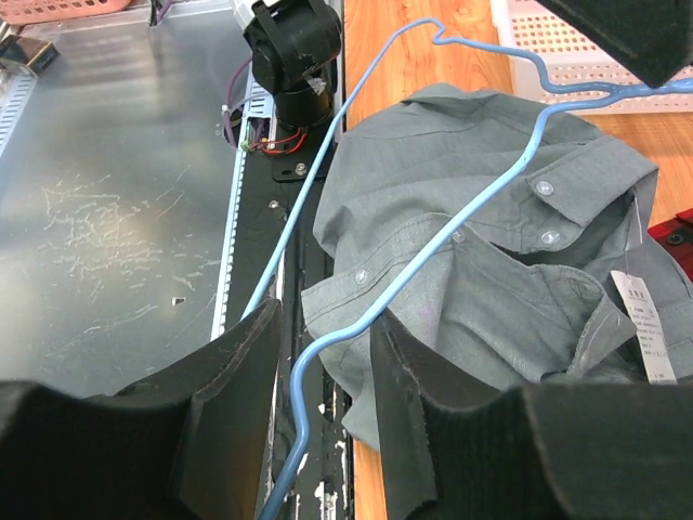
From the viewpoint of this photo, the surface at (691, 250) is 14.5in away.
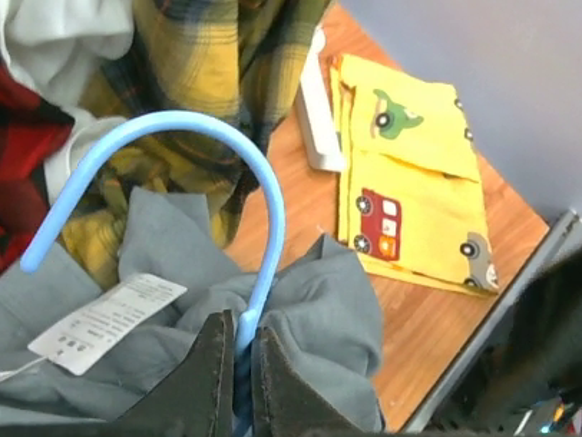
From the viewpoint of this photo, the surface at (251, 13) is 15.5in away.
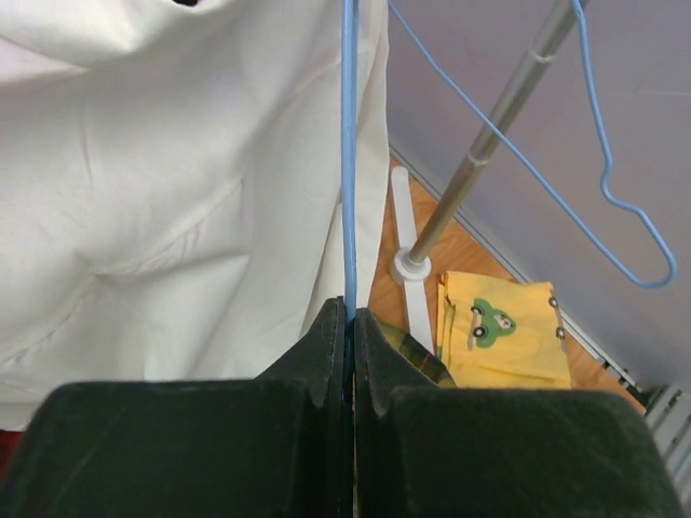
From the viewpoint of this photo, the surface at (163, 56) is 7.1in away.
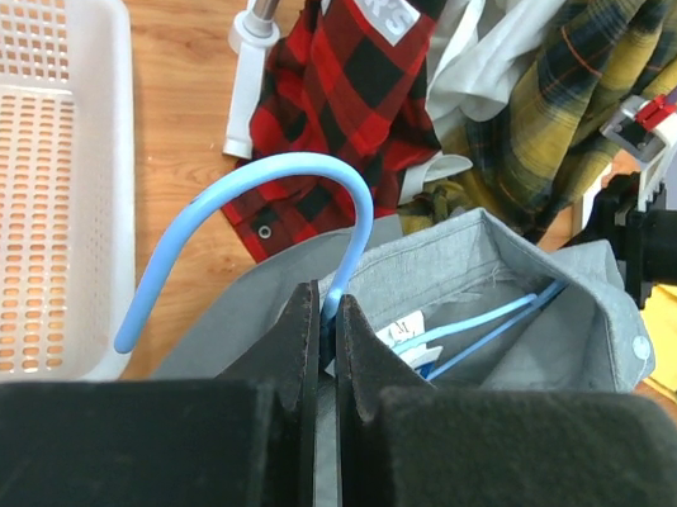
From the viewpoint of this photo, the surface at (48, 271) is 15.4in away.
